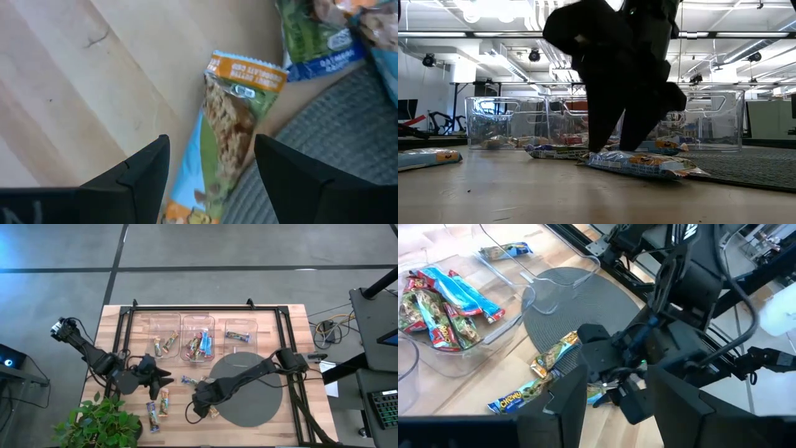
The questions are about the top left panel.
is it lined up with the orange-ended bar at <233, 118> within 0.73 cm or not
no
